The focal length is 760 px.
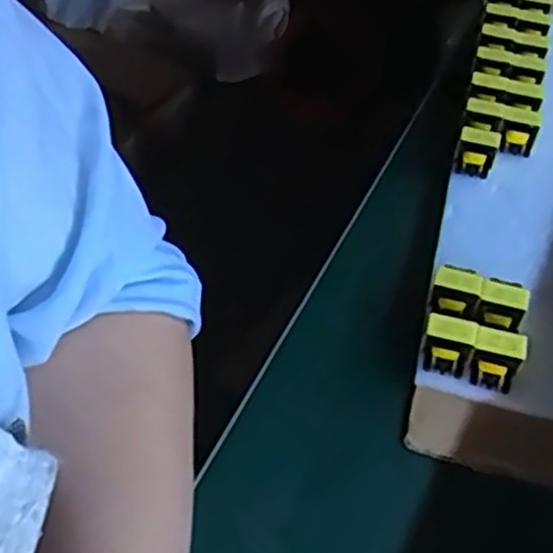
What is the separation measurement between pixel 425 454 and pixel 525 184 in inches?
6.69

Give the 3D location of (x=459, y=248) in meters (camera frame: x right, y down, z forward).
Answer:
(0.091, -0.014, 0.377)

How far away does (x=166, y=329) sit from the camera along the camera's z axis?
1.037 feet

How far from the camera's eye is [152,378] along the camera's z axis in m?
0.299

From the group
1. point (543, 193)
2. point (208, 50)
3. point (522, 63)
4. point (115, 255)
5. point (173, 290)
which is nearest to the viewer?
point (115, 255)

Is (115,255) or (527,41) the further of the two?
(527,41)

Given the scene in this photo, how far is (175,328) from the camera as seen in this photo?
1.056 feet

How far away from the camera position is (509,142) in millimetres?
412

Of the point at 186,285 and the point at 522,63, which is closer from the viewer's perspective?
the point at 186,285

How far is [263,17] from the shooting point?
5.290 feet

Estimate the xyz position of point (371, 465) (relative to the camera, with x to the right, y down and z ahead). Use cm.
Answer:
(3.7, 7.4, 30.7)

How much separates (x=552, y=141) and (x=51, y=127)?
0.283 metres

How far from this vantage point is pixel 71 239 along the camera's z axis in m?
0.271

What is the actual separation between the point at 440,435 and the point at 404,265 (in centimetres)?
9.5

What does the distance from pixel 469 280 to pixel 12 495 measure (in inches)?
8.16

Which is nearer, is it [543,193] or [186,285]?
[186,285]

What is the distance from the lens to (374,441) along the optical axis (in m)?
0.315

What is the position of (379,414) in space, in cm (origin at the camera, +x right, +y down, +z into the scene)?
(4.3, 5.7, 32.3)

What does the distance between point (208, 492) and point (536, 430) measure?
0.441 ft

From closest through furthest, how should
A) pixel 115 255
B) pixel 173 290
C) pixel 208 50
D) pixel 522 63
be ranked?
pixel 115 255, pixel 173 290, pixel 522 63, pixel 208 50

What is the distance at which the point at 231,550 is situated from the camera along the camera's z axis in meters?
0.289

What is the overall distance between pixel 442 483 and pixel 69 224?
17.5 cm

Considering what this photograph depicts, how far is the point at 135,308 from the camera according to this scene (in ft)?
1.013
